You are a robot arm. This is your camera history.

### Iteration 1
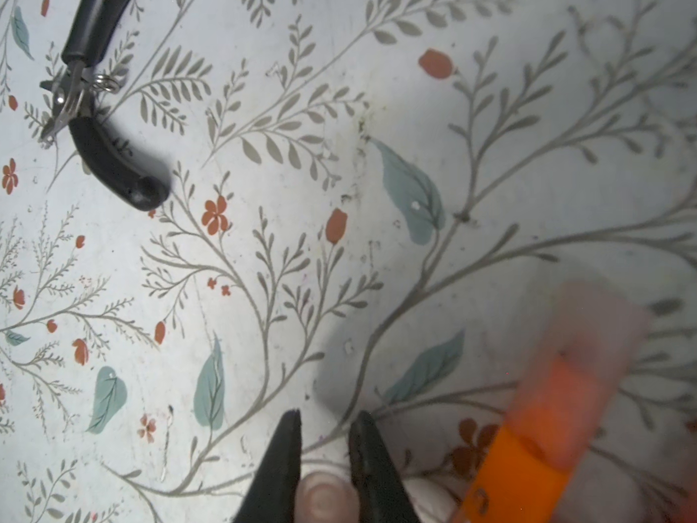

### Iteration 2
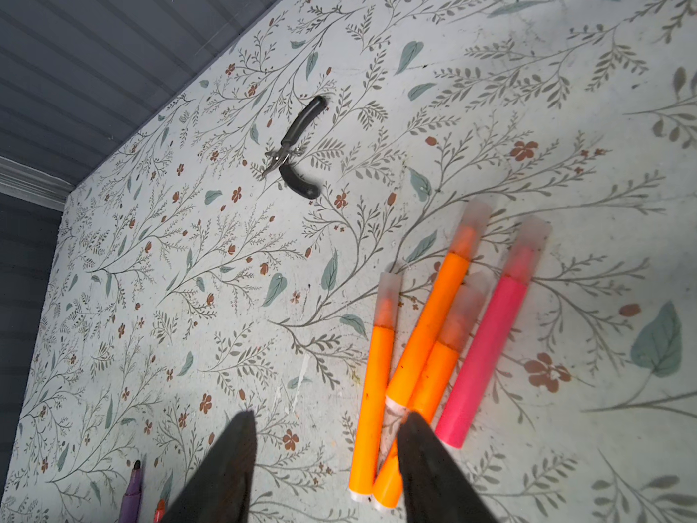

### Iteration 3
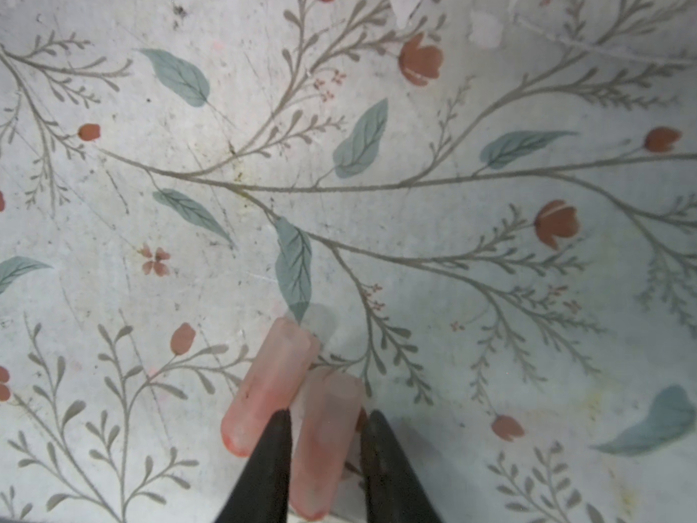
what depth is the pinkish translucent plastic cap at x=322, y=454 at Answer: 10.2 cm
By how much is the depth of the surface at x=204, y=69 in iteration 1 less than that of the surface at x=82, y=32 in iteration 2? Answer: 32.1 cm
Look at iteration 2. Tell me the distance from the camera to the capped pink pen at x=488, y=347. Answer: 19.5 cm
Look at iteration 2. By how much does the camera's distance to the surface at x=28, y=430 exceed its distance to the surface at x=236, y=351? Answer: 18.2 cm
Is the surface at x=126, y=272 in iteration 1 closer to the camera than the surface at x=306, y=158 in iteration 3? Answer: nope
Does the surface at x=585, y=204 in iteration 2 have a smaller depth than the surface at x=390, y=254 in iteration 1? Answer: nope
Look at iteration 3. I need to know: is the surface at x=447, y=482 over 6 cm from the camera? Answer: yep
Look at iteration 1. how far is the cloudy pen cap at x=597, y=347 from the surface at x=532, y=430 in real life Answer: 2.2 cm
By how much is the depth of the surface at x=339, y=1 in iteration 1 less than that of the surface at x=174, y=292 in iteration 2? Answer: 28.3 cm
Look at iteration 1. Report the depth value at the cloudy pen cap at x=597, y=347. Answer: 7.5 cm
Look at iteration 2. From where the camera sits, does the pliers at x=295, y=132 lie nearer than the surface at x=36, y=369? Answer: yep
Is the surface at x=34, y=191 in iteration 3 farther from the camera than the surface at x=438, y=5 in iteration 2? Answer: nope
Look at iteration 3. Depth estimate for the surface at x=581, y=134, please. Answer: 9.2 cm
